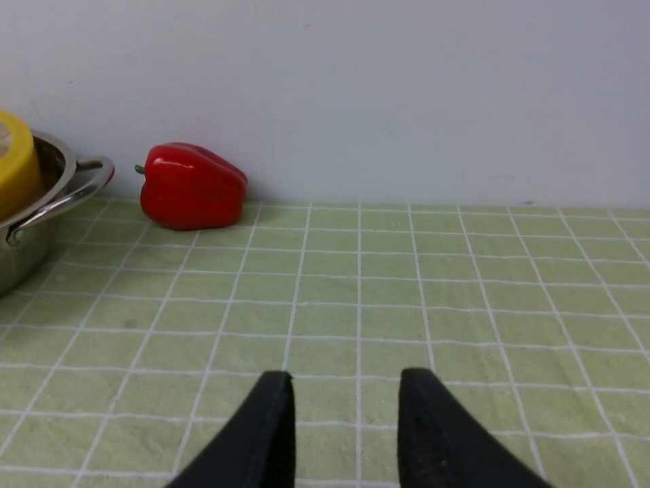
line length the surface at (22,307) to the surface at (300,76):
29 cm
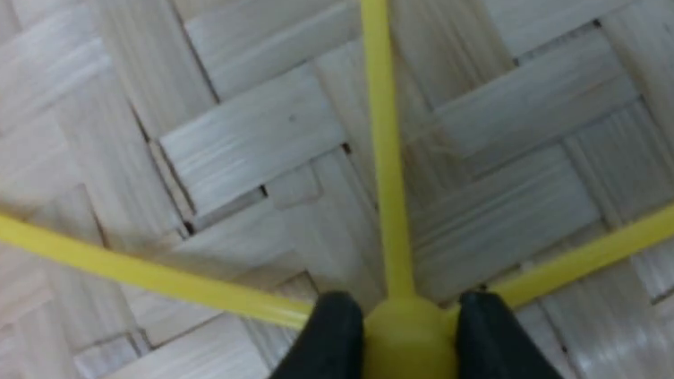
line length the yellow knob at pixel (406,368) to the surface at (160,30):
6 cm
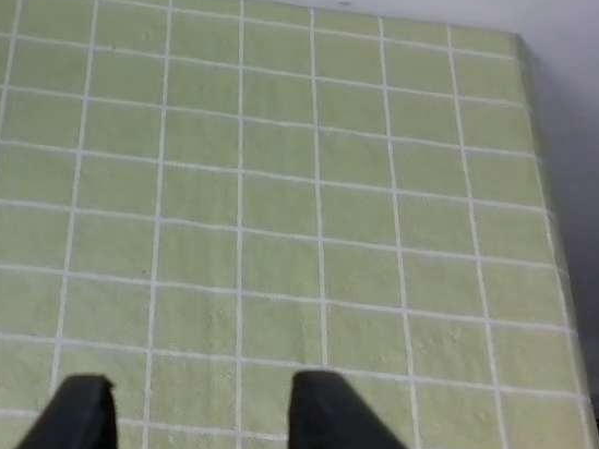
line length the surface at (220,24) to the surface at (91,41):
9 cm
